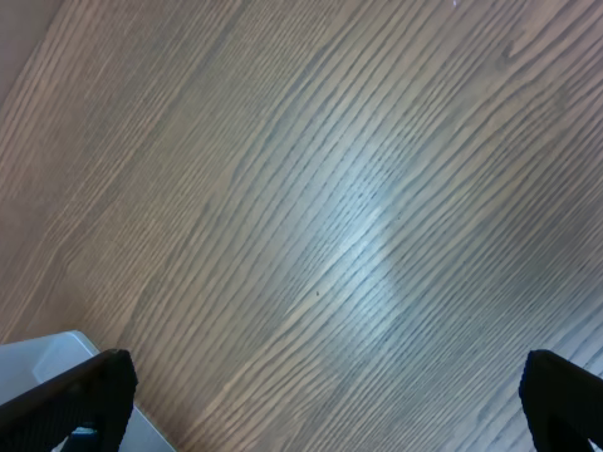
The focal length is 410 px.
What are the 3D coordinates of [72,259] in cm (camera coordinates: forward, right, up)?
(42.8, -23.4, -3.4)

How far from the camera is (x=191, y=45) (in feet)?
1.23

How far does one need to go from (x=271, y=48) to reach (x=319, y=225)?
159 millimetres

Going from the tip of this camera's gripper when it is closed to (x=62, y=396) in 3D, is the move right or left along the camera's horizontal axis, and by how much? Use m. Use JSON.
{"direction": "left", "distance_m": 0.048}

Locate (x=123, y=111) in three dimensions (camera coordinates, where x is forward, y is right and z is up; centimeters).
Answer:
(40.1, -17.1, 11.1)

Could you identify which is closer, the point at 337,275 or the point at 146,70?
the point at 337,275

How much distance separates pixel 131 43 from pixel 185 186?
150mm

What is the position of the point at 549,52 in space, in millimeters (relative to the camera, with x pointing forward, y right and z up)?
(287, 182, 128)

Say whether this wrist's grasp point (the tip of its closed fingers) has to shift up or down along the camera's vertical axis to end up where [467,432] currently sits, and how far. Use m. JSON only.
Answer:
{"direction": "down", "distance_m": 0.129}

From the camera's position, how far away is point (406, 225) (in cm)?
32.3

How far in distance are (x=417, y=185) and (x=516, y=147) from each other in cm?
7.7

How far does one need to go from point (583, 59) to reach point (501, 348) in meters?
0.22

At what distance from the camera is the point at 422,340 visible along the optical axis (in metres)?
0.32

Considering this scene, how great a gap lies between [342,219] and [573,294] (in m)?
0.18

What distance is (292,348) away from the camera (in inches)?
14.05

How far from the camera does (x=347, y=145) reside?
33.5cm

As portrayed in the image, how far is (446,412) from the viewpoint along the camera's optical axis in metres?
0.32

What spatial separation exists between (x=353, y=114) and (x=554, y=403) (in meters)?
0.28

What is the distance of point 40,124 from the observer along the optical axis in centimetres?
43.4

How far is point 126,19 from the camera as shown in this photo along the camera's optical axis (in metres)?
0.40

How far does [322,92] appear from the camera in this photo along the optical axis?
1.116ft

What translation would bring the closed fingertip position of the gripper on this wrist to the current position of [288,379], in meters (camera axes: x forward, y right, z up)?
(0.264, -0.016, -0.101)

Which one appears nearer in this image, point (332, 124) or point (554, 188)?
point (554, 188)

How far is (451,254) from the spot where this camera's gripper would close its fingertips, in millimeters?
246

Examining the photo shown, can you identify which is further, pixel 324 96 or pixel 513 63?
pixel 324 96
